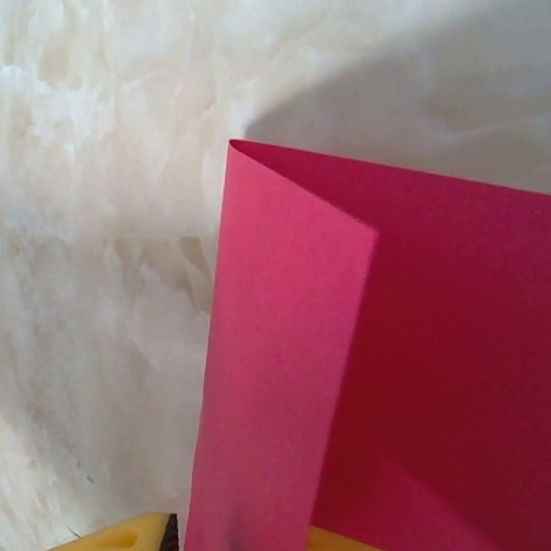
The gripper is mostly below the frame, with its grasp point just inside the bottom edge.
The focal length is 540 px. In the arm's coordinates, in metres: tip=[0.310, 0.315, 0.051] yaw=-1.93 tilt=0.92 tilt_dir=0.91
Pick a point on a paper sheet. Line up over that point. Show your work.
Paper sheet: at (483, 413)
Where the gripper would land: (321, 487)
Error right in the image ≈ 0.028 m
Error up in the image ≈ 0.022 m
Image right, in the arm's axes = (cos(yaw), sin(yaw)) = (cos(-1.93), sin(-1.93)) = (-0.352, -0.936)
Image up, in the arm's axes = (-sin(yaw), cos(yaw)) = (0.936, -0.352)
Move = error right · image right + error up · image up = 0.028 · (-0.352, -0.936) + 0.022 · (0.936, -0.352) = (0.011, -0.034) m
New position = tip + move = (0.310, 0.315) + (0.011, -0.034) = (0.321, 0.281) m
Length of the move = √(0.011² + (-0.034)²) = 0.036 m
Lined up before the move (within 0.02 m)? 0.036 ≥ 0.02, so no
